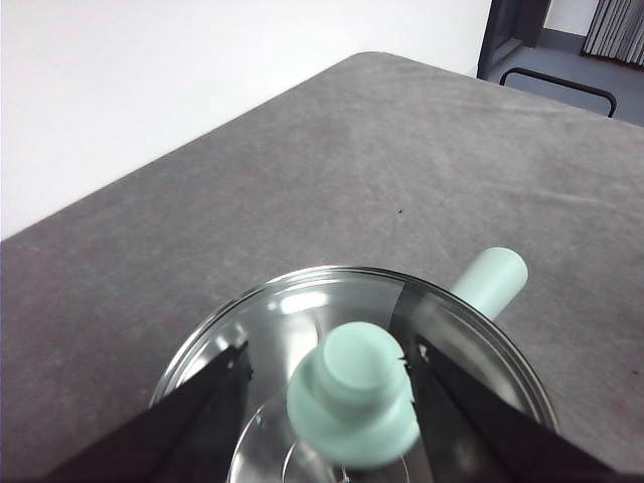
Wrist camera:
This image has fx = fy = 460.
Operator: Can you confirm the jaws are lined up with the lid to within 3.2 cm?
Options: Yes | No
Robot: No
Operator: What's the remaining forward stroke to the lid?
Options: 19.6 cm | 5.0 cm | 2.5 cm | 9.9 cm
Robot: 9.9 cm
